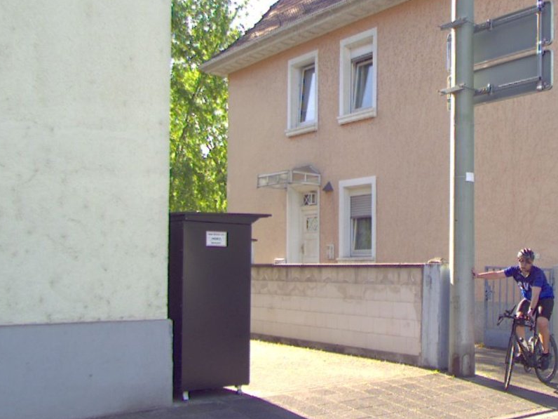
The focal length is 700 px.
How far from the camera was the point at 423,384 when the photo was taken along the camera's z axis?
846 cm

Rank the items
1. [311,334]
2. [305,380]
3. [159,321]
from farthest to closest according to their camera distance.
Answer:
[311,334], [305,380], [159,321]

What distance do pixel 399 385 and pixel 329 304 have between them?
11.5 feet

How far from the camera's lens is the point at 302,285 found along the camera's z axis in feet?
40.5

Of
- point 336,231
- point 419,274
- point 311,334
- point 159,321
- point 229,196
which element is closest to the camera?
point 159,321

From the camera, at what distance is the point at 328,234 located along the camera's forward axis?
17284 mm

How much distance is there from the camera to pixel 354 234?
16889 millimetres

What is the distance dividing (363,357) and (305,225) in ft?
27.9

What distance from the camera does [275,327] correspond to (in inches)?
511

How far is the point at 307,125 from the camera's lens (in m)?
18.1

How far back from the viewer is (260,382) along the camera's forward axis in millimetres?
8362

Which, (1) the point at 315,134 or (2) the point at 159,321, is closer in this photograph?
(2) the point at 159,321

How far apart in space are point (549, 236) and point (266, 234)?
914 centimetres

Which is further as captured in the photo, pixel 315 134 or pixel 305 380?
pixel 315 134

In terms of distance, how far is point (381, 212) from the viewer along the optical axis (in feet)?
51.7

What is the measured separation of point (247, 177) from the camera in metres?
20.5

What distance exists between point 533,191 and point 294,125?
24.9 feet

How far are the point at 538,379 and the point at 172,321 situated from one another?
16.9 feet

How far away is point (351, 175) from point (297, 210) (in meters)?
2.54

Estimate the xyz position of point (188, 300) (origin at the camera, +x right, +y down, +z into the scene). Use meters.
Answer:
(-0.96, 0.93, 7.48)

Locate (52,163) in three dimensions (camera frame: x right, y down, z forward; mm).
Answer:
(-2094, -396, 6759)

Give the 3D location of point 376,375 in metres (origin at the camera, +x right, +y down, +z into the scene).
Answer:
(1.27, 2.08, 8.90)

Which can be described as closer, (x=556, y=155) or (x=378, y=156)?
(x=556, y=155)
